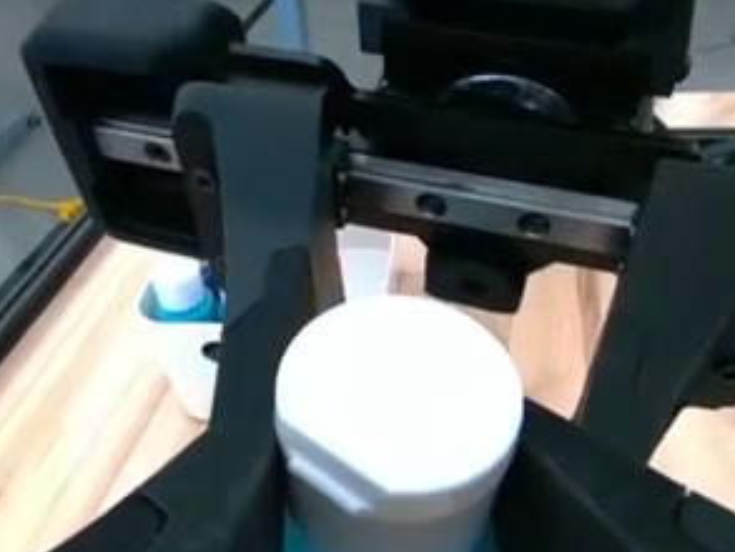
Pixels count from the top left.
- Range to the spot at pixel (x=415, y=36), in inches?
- Around 6.1 in.
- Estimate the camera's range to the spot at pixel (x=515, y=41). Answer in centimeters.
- The depth is 15.1 cm.
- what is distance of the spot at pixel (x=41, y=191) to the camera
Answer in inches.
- About 101.0 in.
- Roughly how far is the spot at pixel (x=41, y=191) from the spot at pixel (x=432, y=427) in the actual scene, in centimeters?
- approx 271.5 cm
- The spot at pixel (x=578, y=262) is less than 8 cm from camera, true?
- nope
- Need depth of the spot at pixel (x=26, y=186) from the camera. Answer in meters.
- It's 2.609 m away.
